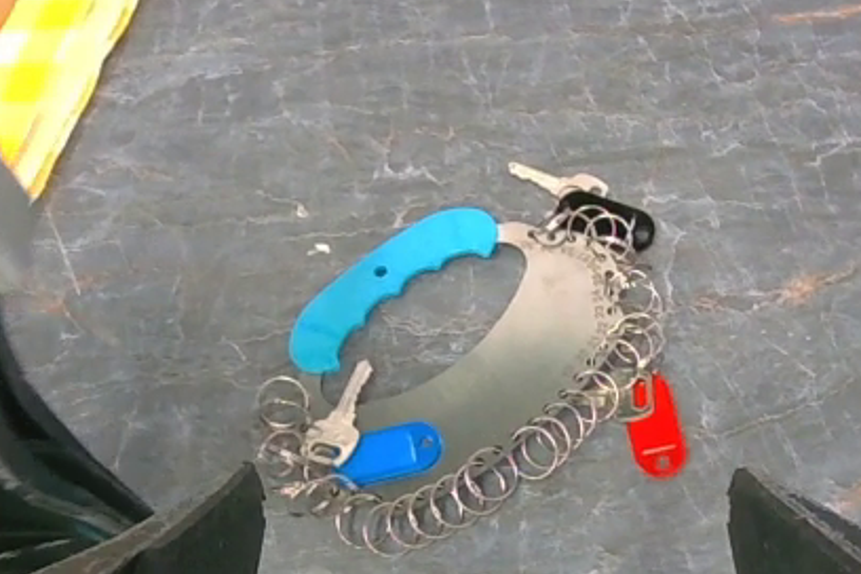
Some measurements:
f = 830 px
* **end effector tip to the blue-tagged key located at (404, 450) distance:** 21 cm
